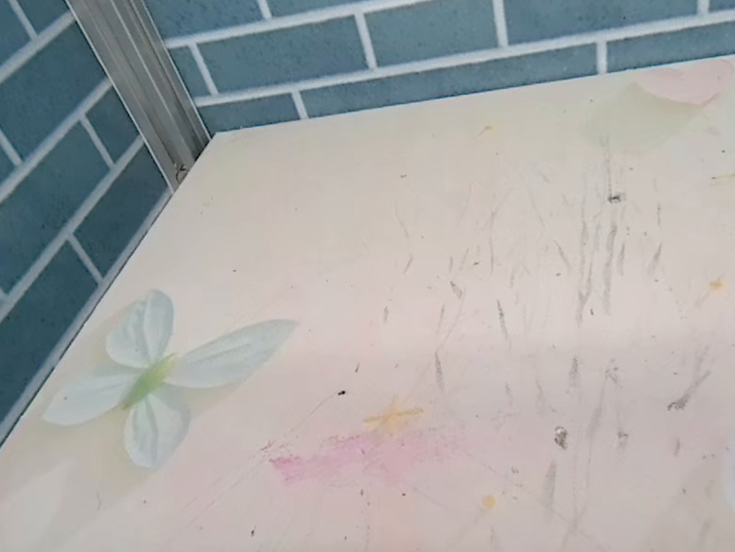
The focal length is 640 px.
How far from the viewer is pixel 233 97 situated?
0.514 metres

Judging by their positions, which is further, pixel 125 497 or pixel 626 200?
pixel 626 200

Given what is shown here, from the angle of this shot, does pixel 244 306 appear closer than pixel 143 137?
Yes

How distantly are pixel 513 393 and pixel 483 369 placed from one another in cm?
1.7

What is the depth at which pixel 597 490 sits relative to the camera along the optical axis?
192mm

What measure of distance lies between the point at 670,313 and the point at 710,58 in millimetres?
205

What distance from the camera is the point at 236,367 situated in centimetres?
29.5

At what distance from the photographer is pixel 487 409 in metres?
0.231

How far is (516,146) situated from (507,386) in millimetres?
165

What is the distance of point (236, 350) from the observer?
304 mm

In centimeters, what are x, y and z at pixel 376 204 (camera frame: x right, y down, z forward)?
(0.6, -3.4, 35.8)

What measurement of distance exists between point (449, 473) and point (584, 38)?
0.313 m

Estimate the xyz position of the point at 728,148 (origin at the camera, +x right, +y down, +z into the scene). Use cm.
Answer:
(18.0, -5.8, 30.2)

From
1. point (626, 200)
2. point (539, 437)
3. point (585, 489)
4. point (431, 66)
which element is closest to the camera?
point (585, 489)

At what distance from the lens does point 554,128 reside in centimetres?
36.2

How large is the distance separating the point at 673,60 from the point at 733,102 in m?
0.094

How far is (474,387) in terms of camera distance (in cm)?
24.2

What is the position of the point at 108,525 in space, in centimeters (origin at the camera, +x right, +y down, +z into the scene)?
(-9.8, 9.0, 25.0)

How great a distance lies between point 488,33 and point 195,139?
23.2 cm

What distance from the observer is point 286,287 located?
0.329m

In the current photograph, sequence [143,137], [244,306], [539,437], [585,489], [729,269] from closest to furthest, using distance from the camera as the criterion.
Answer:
[585,489], [539,437], [729,269], [244,306], [143,137]

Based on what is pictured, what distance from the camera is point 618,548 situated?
0.580 ft

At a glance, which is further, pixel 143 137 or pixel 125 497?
pixel 143 137
